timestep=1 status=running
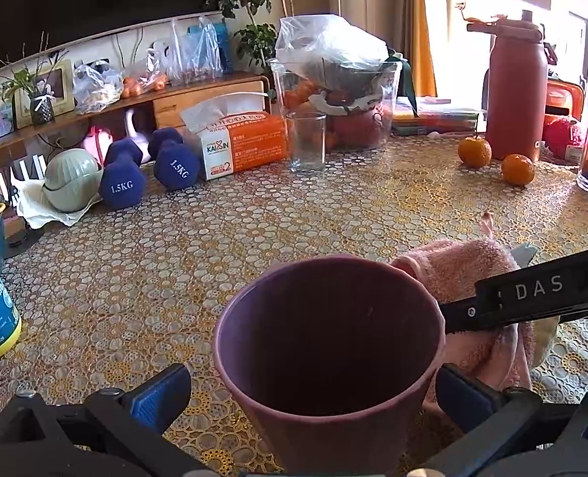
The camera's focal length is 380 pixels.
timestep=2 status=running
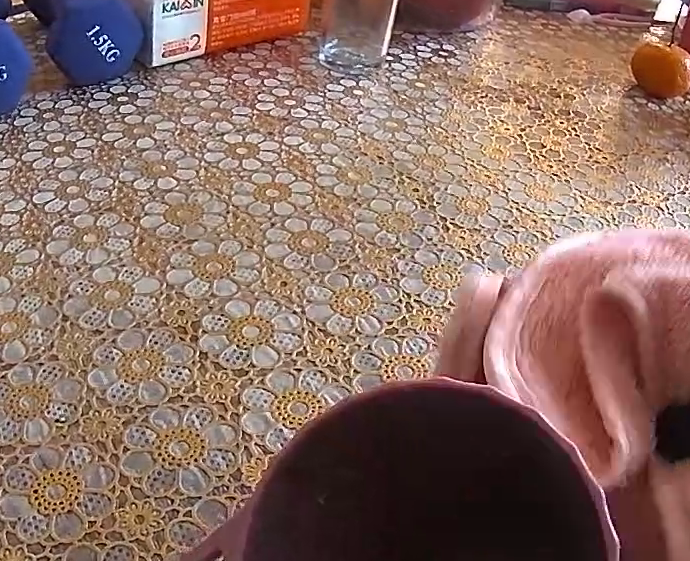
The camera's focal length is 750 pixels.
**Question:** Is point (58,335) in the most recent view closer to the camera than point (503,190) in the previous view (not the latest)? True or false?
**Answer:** true

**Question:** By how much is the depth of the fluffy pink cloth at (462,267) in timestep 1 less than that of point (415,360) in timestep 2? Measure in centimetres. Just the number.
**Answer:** 12

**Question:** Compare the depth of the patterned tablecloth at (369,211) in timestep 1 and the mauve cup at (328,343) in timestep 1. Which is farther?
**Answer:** patterned tablecloth

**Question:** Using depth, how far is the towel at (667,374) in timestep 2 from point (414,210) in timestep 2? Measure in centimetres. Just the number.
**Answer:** 22

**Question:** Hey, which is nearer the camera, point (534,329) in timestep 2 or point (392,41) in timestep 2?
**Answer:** point (534,329) in timestep 2

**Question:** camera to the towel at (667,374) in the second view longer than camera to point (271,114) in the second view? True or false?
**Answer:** false

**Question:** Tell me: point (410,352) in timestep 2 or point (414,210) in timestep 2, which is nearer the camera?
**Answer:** point (410,352) in timestep 2

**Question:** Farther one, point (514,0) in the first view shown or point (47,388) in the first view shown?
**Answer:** point (514,0) in the first view shown

